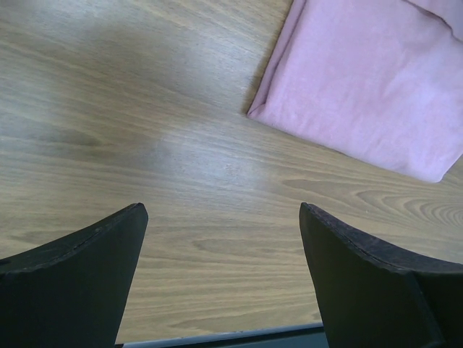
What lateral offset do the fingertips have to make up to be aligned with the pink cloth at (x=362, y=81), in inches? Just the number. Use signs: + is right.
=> 4.2
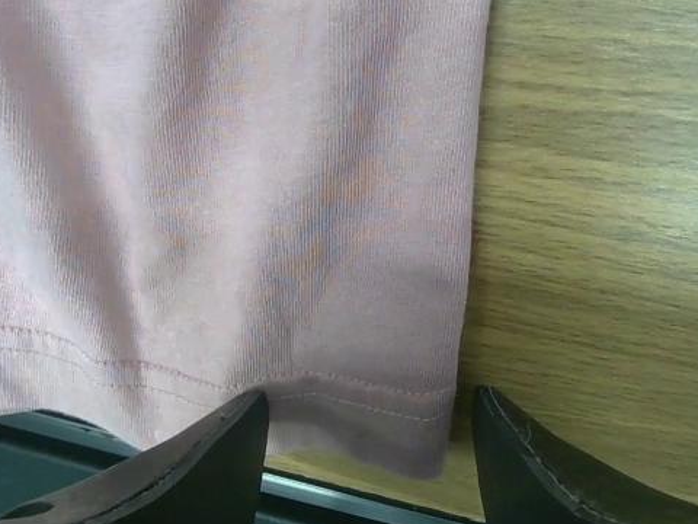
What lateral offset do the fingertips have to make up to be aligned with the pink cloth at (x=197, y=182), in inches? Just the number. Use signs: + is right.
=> -1.6
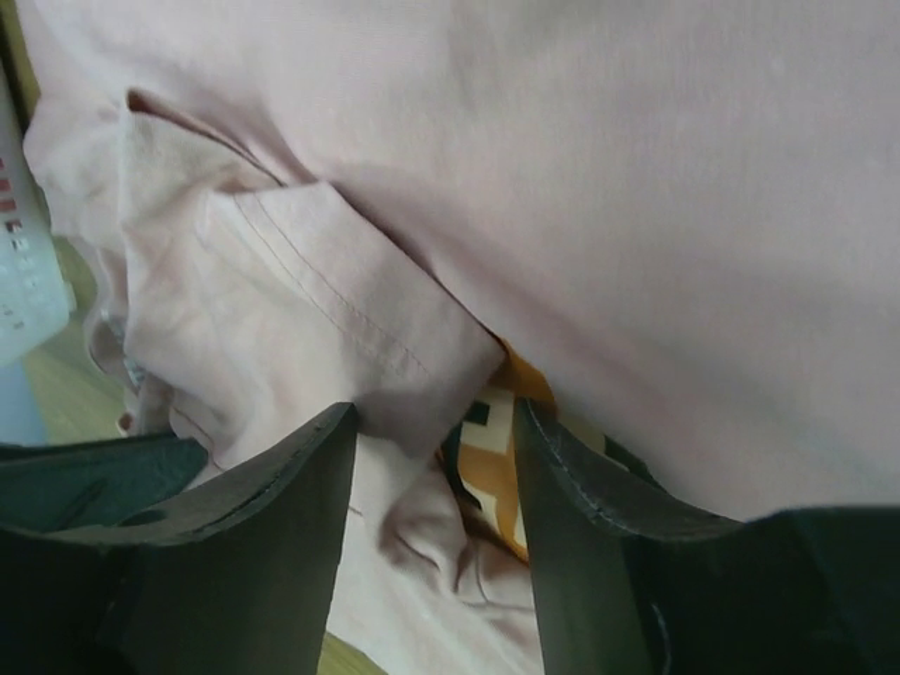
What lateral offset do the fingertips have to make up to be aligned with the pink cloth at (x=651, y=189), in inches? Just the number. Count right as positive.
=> 1.8
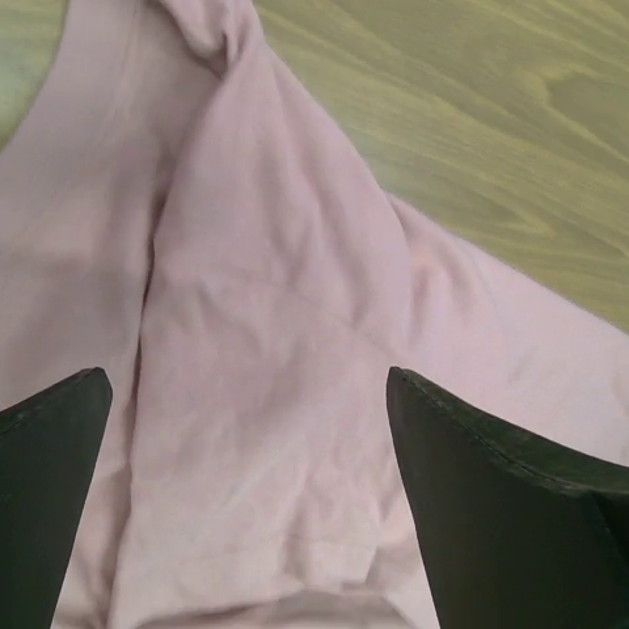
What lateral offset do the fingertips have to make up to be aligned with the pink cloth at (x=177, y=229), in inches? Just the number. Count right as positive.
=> -1.3
